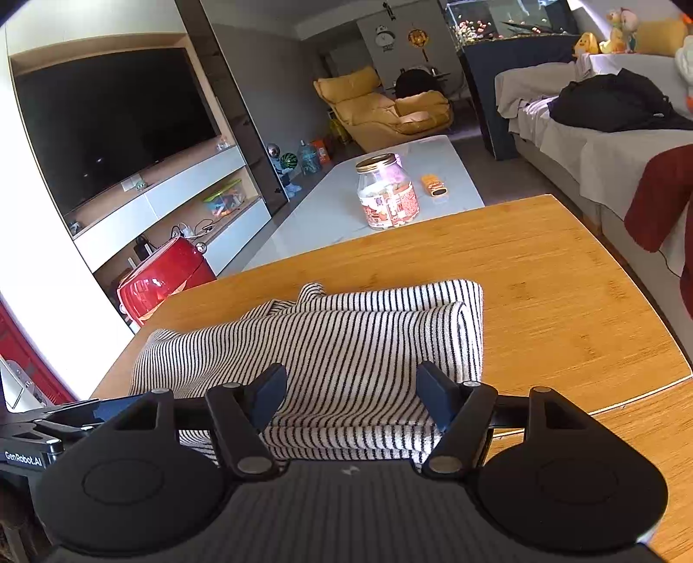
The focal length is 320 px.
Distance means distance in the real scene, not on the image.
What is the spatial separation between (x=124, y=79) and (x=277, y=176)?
1.745 metres

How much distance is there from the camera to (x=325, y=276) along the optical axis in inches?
13.01

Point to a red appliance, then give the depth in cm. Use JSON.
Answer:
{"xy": [162, 277], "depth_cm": 65.3}

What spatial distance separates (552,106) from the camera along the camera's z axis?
101.5 cm

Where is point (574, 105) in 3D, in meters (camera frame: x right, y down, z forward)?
(0.828, -0.701, 0.823)

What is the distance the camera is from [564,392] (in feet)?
0.442

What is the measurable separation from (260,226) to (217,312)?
92.84 inches

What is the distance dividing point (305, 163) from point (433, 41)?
10.851 ft

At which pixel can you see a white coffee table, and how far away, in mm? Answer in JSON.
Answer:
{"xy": [438, 190], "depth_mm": 723}

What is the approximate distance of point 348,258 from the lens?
34.4 centimetres

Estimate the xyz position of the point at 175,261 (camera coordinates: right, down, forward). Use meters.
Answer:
(-0.407, -0.079, 0.676)

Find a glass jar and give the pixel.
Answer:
[387,190]

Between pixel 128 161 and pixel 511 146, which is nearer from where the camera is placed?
pixel 128 161

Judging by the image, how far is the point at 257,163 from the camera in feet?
8.729

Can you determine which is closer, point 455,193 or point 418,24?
point 455,193

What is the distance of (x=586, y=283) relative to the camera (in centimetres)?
18.4

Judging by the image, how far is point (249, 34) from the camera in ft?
9.735

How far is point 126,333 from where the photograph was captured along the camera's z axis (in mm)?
1351

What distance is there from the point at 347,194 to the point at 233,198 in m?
1.841

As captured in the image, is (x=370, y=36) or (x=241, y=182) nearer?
(x=241, y=182)
